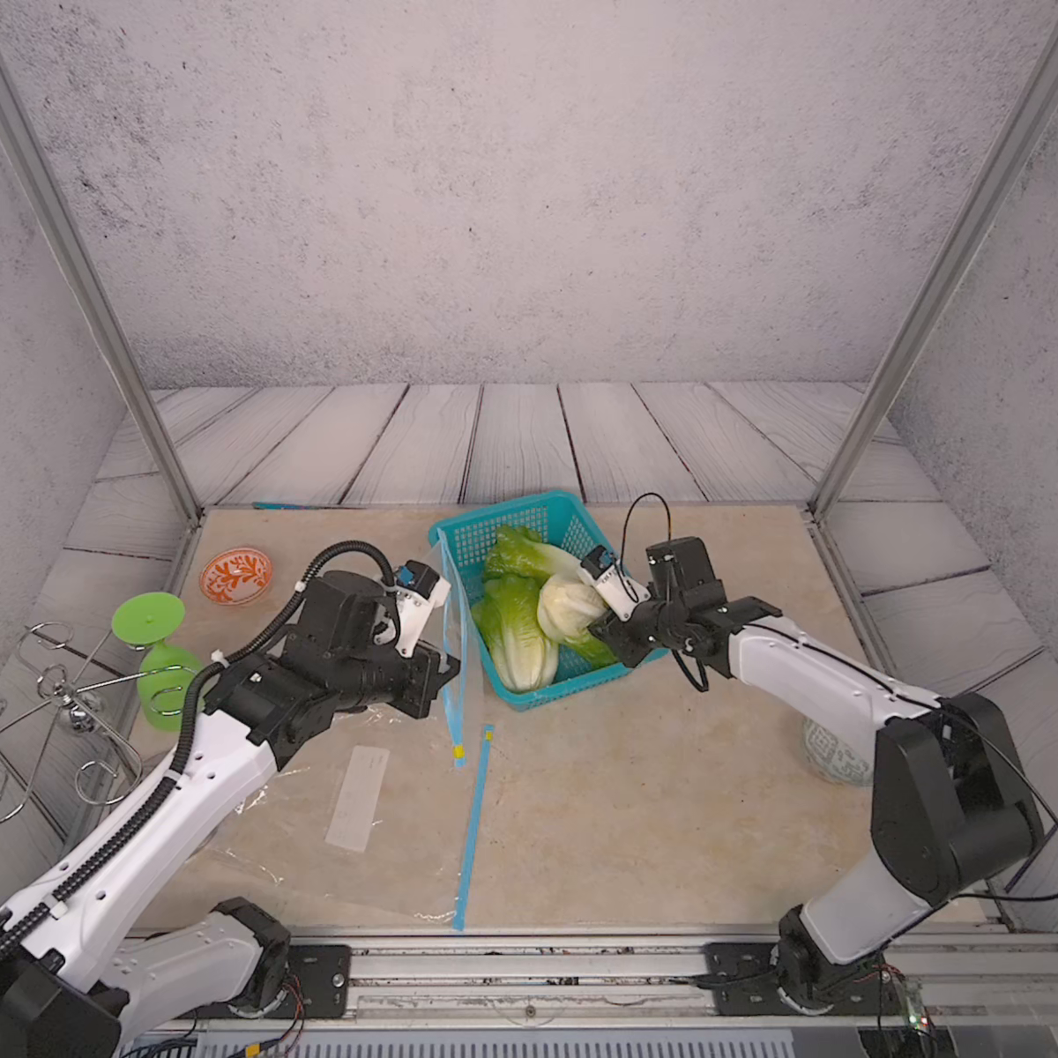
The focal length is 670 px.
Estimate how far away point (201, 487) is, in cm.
123.9
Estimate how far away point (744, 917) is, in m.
0.797
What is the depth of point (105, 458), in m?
1.003
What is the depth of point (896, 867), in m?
0.489
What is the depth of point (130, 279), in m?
0.943
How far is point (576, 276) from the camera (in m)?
0.949
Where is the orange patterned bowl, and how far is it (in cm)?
(233, 576), 110.0 cm
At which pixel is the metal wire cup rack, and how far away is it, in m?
(70, 691), 0.647 m
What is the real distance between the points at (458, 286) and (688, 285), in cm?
33.1
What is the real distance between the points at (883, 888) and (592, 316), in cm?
79.2
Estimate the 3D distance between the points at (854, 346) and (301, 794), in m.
1.051
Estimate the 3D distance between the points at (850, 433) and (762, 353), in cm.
24.1
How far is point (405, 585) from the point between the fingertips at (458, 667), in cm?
13.6
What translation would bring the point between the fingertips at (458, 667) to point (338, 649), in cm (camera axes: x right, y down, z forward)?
-10.2, -4.4, -16.8
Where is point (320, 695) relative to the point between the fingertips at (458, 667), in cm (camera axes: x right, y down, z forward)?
-11.0, -1.1, -19.8
